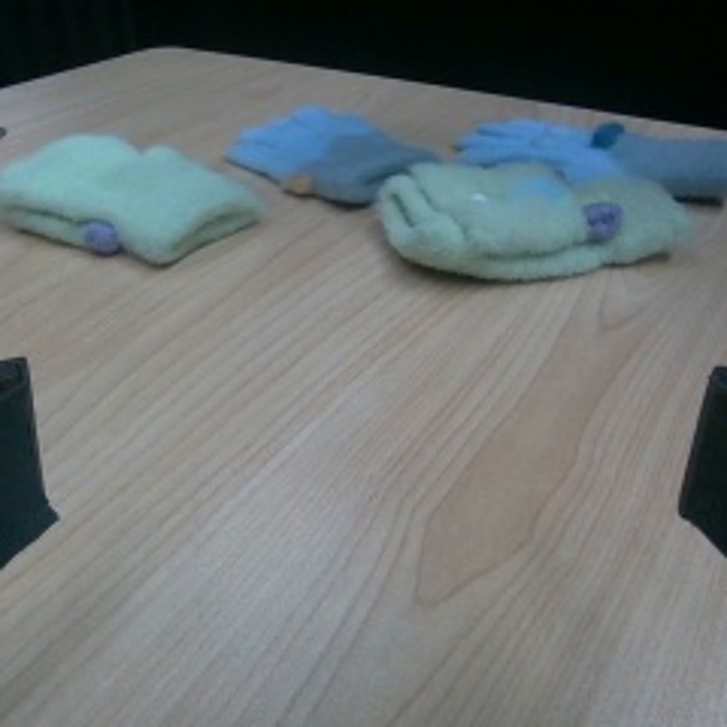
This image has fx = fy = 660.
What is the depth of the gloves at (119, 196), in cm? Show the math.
Real size ≈ 11.4 cm
Edges: (5, 170), (250, 226)
Apparent size = sqrt((250 - 5)^2 + (226 - 170)^2) = 251 px
Depth = focal length * real size / apparent size = 660 * 11.4 / 251 = 30.0 cm
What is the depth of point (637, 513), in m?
0.161
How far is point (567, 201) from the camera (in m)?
0.248
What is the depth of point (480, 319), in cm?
23.1
